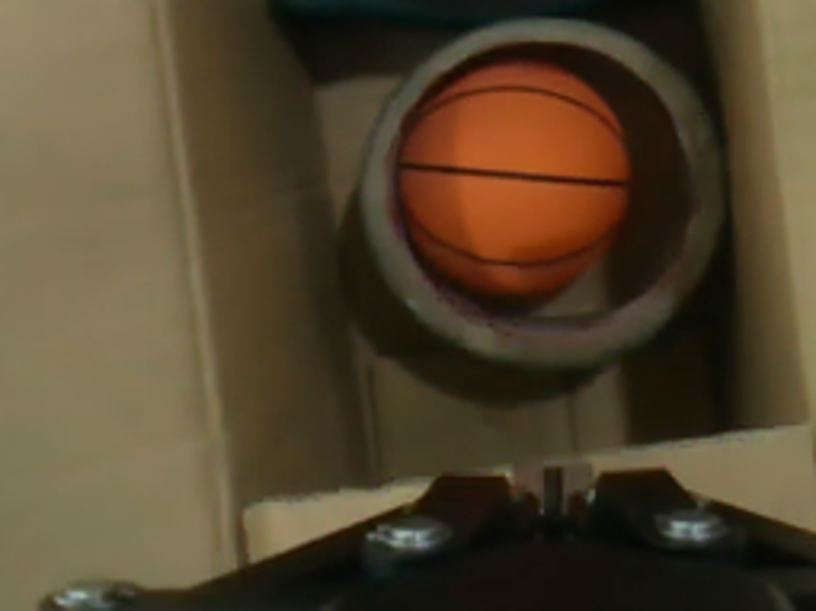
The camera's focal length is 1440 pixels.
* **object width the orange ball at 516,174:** 0.056 meters.
